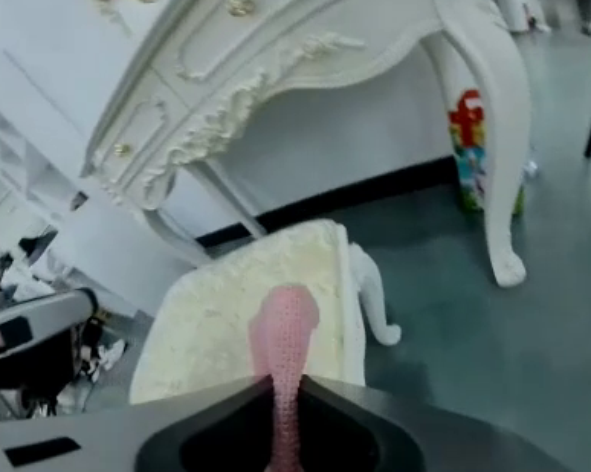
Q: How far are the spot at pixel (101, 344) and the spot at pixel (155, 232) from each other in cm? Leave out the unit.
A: 189.5
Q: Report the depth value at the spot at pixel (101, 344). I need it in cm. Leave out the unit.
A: 160.7
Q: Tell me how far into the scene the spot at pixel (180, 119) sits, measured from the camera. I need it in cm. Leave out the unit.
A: 40.1
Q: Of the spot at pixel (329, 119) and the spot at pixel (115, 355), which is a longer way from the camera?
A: spot at pixel (115, 355)
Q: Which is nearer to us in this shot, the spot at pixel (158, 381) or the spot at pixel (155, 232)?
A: spot at pixel (158, 381)
